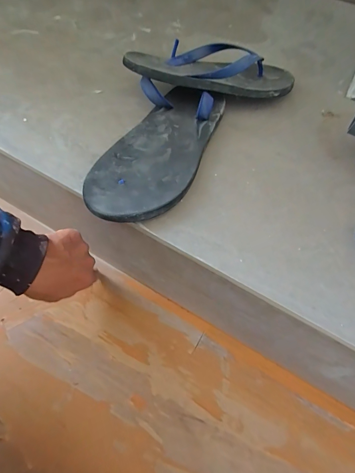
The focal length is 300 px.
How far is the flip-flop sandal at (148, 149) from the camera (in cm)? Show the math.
Endpoints: (97, 217), (224, 97)
Real size ≈ 23.4 cm
Apparent size = √((224 - 97)² + (217 - 97)²) = 175 px
Depth = focal length · real size / apparent size = 300 · 23.4 / 175 = 40.1 cm
